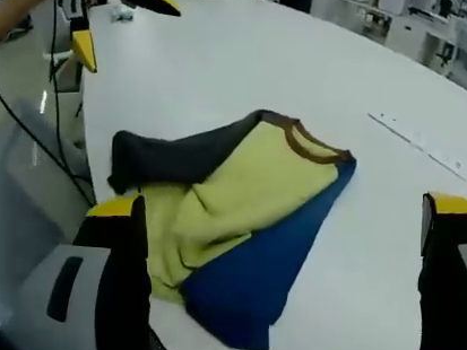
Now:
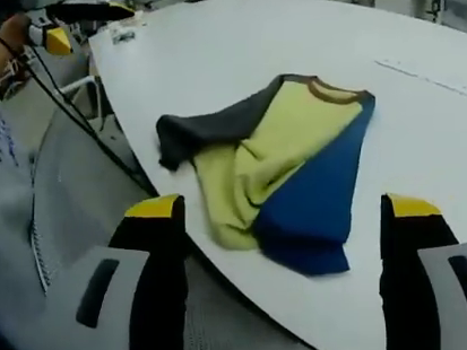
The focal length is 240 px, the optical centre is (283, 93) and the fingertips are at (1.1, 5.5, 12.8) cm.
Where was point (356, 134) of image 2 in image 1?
[321, 208]
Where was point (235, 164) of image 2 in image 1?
[180, 210]
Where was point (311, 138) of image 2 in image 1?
[272, 198]
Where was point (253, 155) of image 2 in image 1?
[203, 204]
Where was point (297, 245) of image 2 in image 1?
[224, 316]
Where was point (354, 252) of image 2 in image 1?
[280, 335]
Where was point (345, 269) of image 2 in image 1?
[264, 348]
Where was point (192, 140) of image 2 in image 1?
[141, 172]
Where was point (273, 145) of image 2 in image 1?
[227, 197]
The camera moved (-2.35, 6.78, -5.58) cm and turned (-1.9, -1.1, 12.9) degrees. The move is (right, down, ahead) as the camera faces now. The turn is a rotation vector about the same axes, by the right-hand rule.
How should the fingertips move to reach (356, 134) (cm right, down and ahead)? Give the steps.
In image 1: (321, 208)
Lens distortion: too large to triangulate
Depth ≈ 35.8 cm
Right of the camera ≈ 11.4 cm
Down from the camera ≈ 6.5 cm
From the fingertips = (right, down, depth) - fingertips = (11.4, 6.5, 35.8) - (1.1, 5.5, 12.8) = (10.3, 1.0, 23.0) cm
Would closing now pinch that exact spot? no
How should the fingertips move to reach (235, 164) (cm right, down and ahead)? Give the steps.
In image 1: (180, 210)
Lens distortion: too large to triangulate
Depth ≈ 31.2 cm
Right of the camera ≈ -6.5 cm
Down from the camera ≈ 9.7 cm
From the fingertips = (right, down, depth) - fingertips = (-6.5, 9.7, 31.2) - (1.1, 5.5, 12.8) = (-7.6, 4.2, 18.4) cm
Would closing now pinch that exact spot? no
